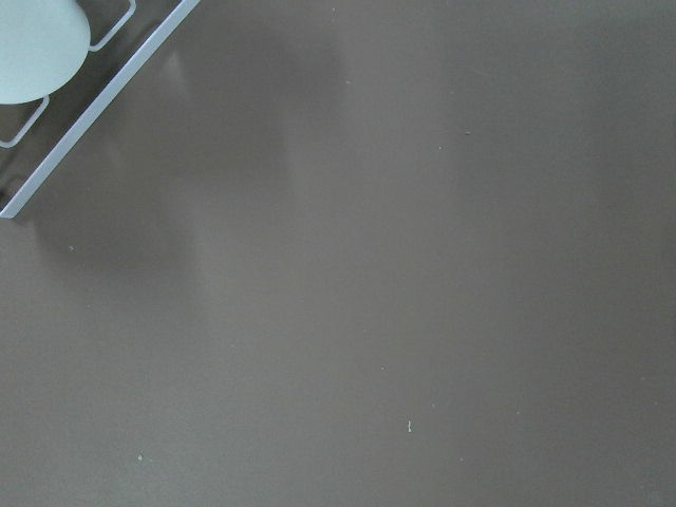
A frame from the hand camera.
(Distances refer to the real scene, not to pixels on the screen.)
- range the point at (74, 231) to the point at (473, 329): 28.4cm.
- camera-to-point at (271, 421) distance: 33.8cm.
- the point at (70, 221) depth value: 33.8cm.
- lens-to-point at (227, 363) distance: 33.8cm.
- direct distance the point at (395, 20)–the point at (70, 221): 26.5cm.
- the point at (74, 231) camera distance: 33.8cm.
